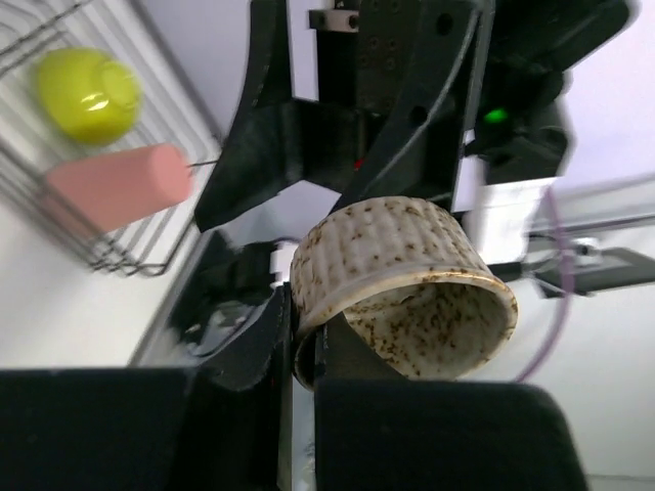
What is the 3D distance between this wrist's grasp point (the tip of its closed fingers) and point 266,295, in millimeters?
433

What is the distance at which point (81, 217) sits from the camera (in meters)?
0.403

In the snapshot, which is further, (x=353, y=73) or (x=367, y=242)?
(x=353, y=73)

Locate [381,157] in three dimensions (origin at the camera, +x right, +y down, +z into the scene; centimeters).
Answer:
(2.1, -3.5, 15.5)

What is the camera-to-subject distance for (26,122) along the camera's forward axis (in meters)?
0.419

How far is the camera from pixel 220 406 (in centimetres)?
4.2

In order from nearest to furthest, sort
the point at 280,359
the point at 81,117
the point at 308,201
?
the point at 280,359
the point at 81,117
the point at 308,201

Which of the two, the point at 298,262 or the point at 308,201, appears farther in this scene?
the point at 308,201

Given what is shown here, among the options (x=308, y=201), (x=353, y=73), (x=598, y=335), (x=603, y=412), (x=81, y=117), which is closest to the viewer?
(x=353, y=73)

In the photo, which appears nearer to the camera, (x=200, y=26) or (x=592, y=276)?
(x=200, y=26)

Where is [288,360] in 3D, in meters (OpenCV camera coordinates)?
(-0.008, 0.023, 0.083)

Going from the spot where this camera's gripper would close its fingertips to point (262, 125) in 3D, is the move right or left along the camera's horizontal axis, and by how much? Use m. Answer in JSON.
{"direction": "left", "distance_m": 0.027}

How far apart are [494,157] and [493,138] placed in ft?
0.047

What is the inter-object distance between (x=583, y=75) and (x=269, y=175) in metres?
0.651

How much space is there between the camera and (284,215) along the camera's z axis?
3.046ft

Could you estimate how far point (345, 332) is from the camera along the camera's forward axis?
0.326 ft

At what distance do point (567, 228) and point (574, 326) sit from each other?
0.426 m

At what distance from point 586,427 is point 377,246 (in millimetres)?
1746

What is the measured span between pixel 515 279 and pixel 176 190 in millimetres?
394

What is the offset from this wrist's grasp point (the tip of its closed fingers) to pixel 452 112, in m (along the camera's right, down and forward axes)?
(0.057, -0.072, 0.011)

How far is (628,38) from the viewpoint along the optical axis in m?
0.591

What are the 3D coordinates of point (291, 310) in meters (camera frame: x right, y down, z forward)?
(-0.011, 0.019, 0.121)

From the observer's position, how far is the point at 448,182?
0.574 feet

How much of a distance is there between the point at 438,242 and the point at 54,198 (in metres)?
0.429

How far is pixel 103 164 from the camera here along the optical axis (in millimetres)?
392

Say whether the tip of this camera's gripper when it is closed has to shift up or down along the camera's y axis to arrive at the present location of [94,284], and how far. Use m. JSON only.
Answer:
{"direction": "down", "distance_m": 0.026}

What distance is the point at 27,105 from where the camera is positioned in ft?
1.382
